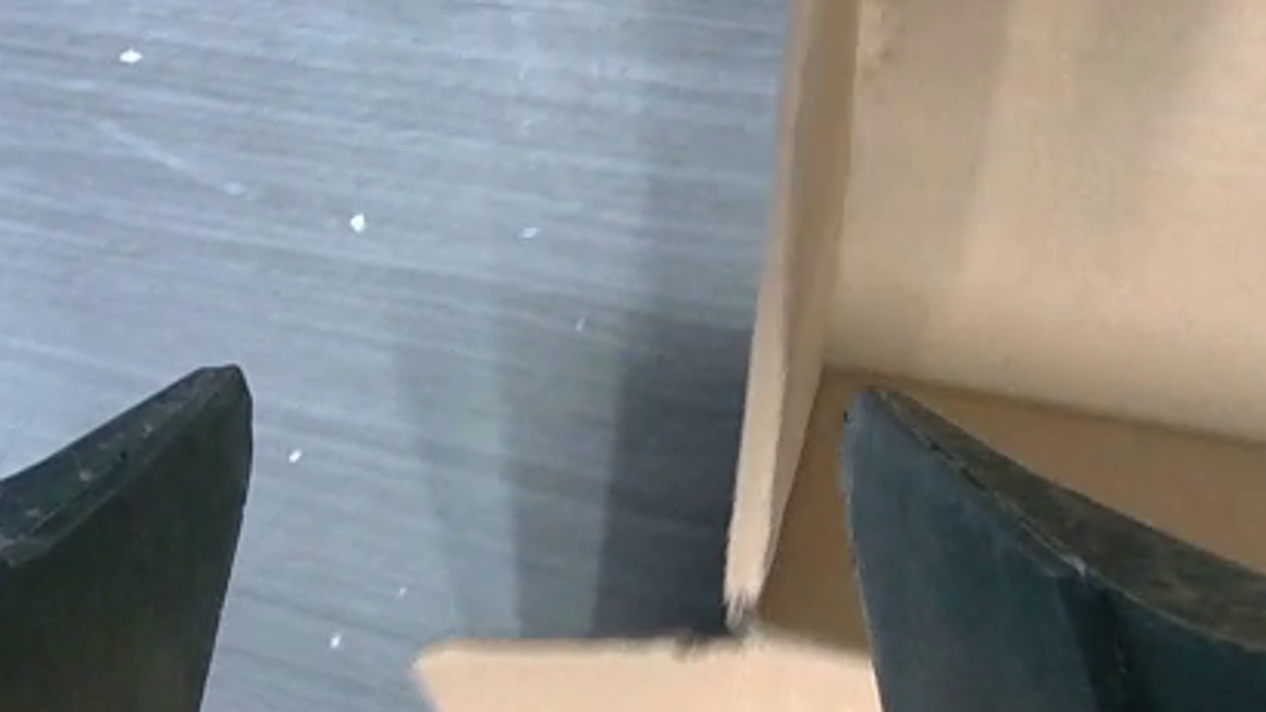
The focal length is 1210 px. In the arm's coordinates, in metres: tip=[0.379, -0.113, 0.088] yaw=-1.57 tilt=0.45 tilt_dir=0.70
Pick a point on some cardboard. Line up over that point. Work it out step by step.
Cardboard: at (1153, 164)
Where the gripper would land: (665, 136)
Offset right in the picture ≈ 0.078 m
Offset up in the picture ≈ 0.008 m (measured in the arm's xy plane; from this camera angle, the point appears below the landing spot)
Picture right, in the arm's axes = (cos(yaw), sin(yaw)) = (cos(-1.57), sin(-1.57)) = (0.001, -1.000)
Picture up, in the arm's axes = (-sin(yaw), cos(yaw)) = (1.000, 0.001)
Move = offset right × picture right + offset up × picture up = 0.078 × (0.001, -1.000) + 0.008 × (1.000, 0.001) = (0.008, -0.078) m
Goal = tip + move = (0.379, -0.113) + (0.008, -0.078) = (0.387, -0.191) m
Distance to move = √(0.008² + (-0.078)²) = 0.078 m
Lined up before moving (within 0.02 m)? 0.078 ≥ 0.02, so no
